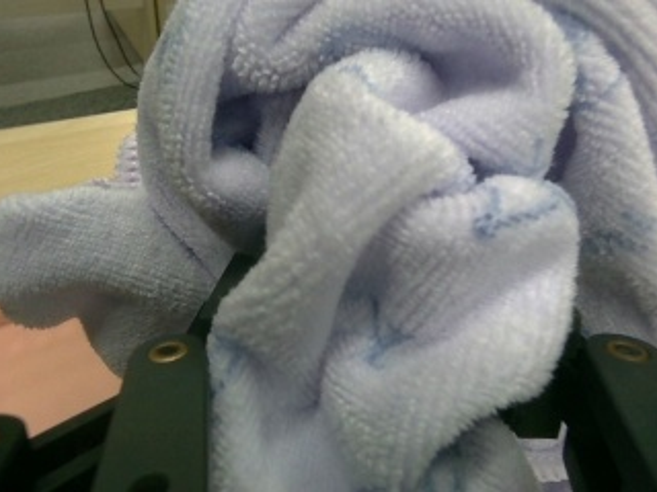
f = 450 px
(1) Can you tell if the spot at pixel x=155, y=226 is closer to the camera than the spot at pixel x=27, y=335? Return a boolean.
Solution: true
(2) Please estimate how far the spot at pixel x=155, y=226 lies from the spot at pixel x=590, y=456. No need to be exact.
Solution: Approximately 89 mm.
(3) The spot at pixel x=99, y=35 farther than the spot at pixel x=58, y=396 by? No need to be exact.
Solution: Close to 1049 mm.
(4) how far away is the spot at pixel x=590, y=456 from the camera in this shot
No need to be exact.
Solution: The spot at pixel x=590, y=456 sits about 66 mm away.
